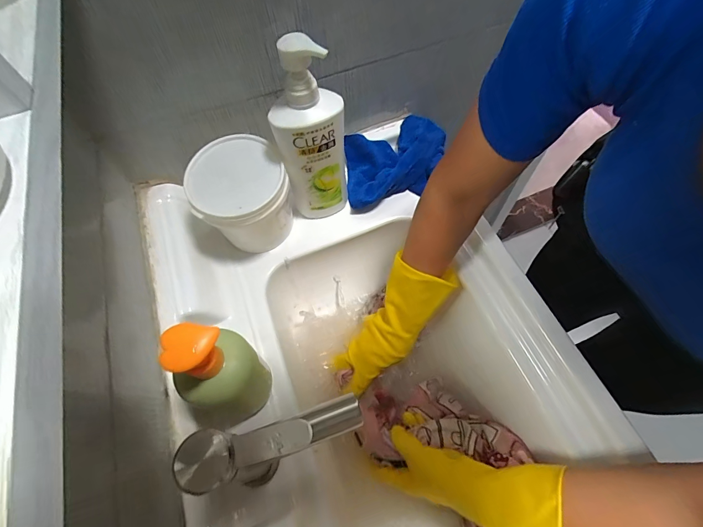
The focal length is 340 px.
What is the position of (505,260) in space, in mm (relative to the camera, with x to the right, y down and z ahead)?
(213, -4, 477)

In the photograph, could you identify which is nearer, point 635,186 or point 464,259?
point 635,186

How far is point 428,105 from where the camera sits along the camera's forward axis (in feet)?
1.932

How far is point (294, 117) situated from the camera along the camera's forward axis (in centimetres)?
38.2

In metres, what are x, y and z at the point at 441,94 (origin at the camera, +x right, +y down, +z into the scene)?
(0.151, -0.283, 0.577)

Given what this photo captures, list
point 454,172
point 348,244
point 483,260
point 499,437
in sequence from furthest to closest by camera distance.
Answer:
point 348,244 > point 483,260 > point 499,437 > point 454,172

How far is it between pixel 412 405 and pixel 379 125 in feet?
1.491

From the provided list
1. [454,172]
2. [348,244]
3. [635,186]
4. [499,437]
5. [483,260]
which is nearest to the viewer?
[635,186]

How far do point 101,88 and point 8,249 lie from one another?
37.8cm

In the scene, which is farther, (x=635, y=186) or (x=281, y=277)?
(x=281, y=277)

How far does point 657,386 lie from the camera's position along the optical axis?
57.8 cm

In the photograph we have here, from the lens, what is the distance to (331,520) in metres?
0.380

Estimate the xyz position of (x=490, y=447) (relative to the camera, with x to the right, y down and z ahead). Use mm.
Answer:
(173, 230, 433)

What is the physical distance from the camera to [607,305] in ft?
1.987

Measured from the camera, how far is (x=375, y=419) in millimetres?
485

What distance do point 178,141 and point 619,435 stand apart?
0.645m

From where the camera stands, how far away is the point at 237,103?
0.470 metres

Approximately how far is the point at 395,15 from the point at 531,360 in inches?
19.14

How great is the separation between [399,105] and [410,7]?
0.145 metres

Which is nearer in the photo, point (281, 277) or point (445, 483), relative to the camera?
point (445, 483)

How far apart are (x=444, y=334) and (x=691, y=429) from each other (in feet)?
1.289

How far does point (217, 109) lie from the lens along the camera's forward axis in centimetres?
46.7

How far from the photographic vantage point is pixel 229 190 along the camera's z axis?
0.438 m
